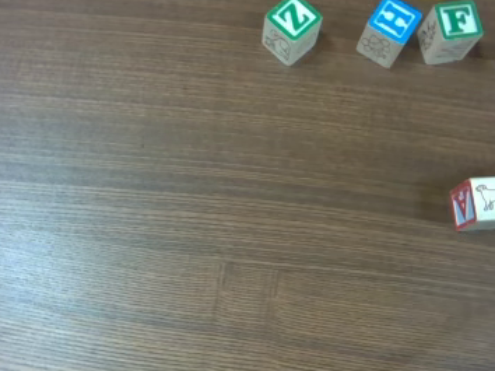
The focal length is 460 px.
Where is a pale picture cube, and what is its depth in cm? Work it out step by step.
Position in the image: (390, 28)
Opposite edges: (371, 19), (406, 42)
Span in pixels = √((406 - 371)² + (42 - 19)²) = 42 px
True span ≈ 3.0 cm
Distance from the camera = focal length · true span / span in pixels = 460 · 3.0 / 42 = 32.9 cm
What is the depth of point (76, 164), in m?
0.33
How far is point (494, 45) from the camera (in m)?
0.35
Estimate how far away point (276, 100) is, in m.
0.34
